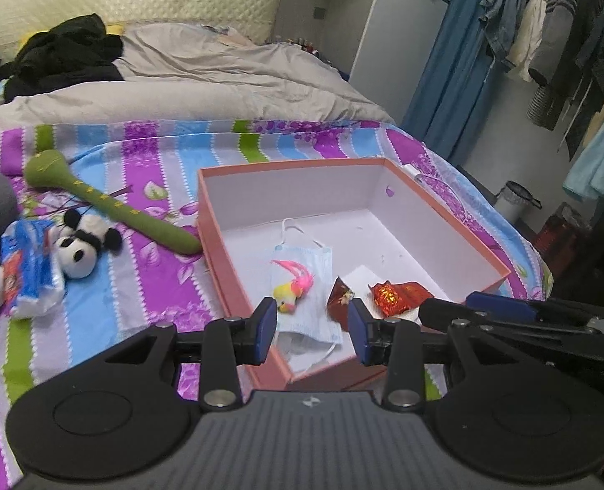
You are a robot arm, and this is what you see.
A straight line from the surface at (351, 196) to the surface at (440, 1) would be 2.171 meters long.
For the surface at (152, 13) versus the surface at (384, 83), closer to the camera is the surface at (152, 13).
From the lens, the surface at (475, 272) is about 0.414 meters away.
